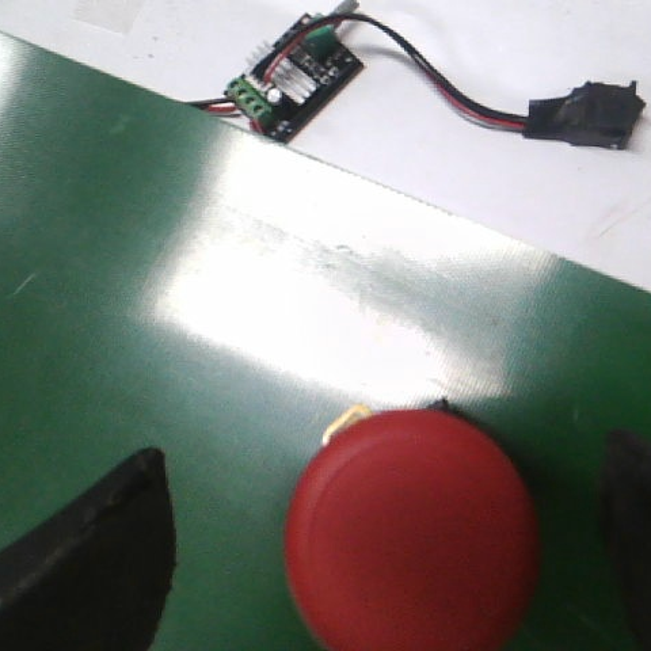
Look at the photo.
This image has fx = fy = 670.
Operator: Checking alignment with the small circuit board at (x=281, y=102): does the arm go left or right?
a) left
b) right
Robot: a
Operator: By how much should the gripper move forward to bring its tips level with the small circuit board at (x=281, y=102)?
a) 7.0 inches
b) 3.7 inches
Robot: a
Operator: From what the wrist cam shows, up or down to be dead-on the small circuit board at (x=281, y=102)?
a) up
b) down
Robot: a
Operator: Check the distance from my fingertips to the red button.
Robot: 0.4 inches.
